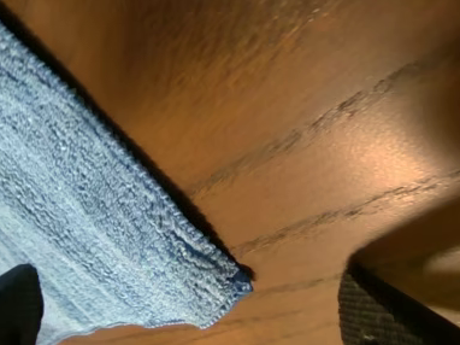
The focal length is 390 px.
From the hand's current position, the blue cloth at pixel [7, 176] is to the left.
The gripper's remaining advance to be level with the blue cloth at pixel [7, 176] is 0.071 m.
